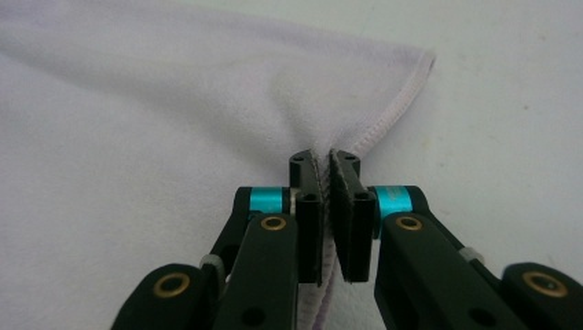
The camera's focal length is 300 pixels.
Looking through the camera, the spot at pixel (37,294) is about 13.9 cm away.
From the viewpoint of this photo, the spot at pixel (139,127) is 18.1 cm away.
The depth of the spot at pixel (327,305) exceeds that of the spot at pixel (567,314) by 5.2 cm.
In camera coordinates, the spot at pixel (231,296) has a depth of 5.1 cm.
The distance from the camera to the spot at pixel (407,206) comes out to 8.0 cm.
